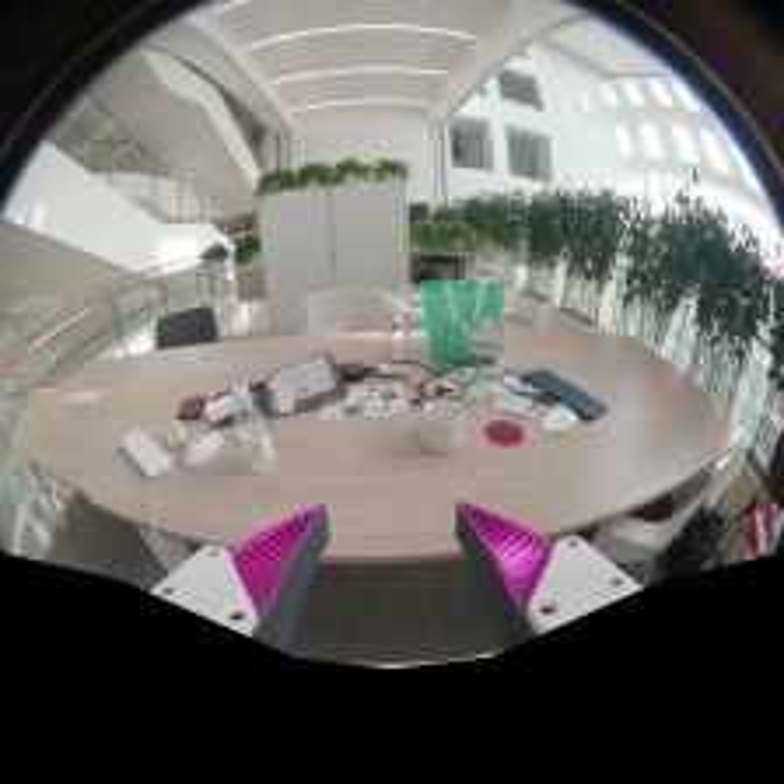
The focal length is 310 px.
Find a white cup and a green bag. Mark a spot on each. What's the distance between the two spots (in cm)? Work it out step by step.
White cup: pixel (446, 421), depth ~ 56.3 cm
Green bag: pixel (463, 320), depth ~ 89.4 cm
Gap in the image plane ~ 29.4 cm
Depth gap = 89.4 - 56.3 = 33.1 cm
Straight-line distance = sqrt(gap in the image plane**2 + depth gap**2) = sqrt(29.4**2 + 33.1**2) = 44.3 cm
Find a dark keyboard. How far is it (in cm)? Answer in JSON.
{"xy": [586, 407], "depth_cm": 69.9}
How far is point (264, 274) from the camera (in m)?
2.811
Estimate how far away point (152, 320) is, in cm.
340.5
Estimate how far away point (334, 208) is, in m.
2.594
